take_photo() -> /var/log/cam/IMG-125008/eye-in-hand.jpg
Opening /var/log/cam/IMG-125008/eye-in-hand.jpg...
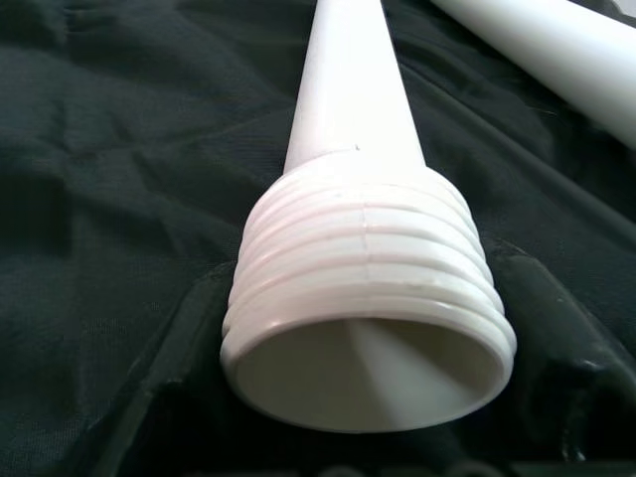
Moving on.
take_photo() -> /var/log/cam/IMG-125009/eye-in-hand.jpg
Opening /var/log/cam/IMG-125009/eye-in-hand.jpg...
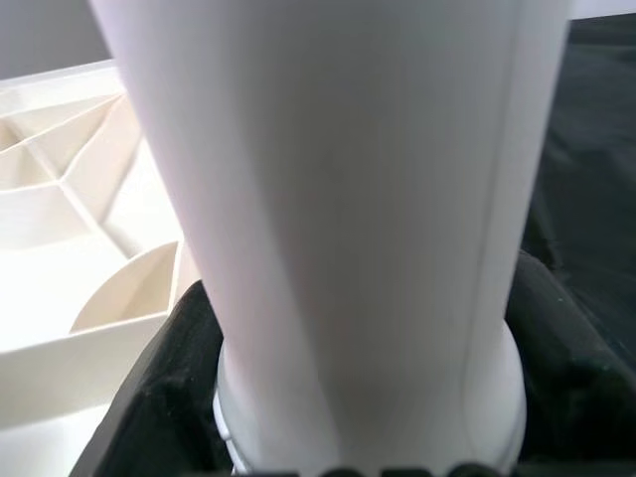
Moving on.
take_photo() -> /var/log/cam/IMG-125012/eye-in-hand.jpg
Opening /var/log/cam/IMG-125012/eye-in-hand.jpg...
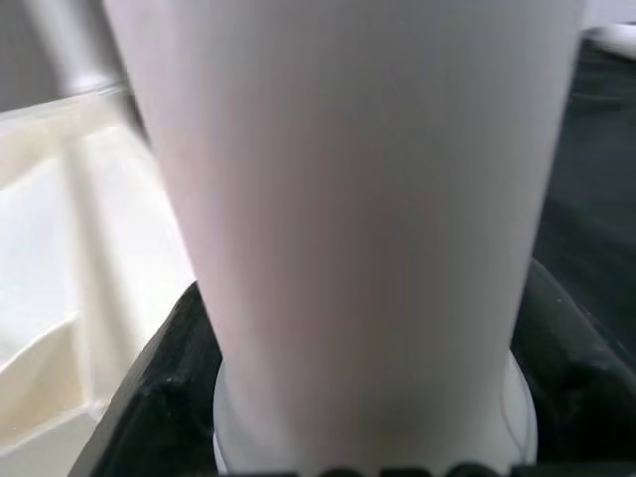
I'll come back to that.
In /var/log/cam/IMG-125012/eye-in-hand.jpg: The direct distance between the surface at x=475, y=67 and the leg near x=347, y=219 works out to two centimetres.
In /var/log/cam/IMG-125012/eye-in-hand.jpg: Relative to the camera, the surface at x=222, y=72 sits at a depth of four centimetres.
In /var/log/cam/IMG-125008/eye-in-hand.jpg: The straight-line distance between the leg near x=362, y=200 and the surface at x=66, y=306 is seven centimetres.
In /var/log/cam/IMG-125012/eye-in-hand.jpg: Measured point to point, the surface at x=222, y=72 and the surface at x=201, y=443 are five centimetres apart.
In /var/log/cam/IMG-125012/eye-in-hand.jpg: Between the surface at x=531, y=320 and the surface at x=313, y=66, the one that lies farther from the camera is the surface at x=531, y=320.
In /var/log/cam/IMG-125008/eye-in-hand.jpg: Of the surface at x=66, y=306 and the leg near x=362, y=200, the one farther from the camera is the surface at x=66, y=306.
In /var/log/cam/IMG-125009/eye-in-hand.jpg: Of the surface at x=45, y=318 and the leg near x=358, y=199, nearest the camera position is the leg near x=358, y=199.
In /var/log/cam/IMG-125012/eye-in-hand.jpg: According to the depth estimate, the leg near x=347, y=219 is five centimetres from the camera.
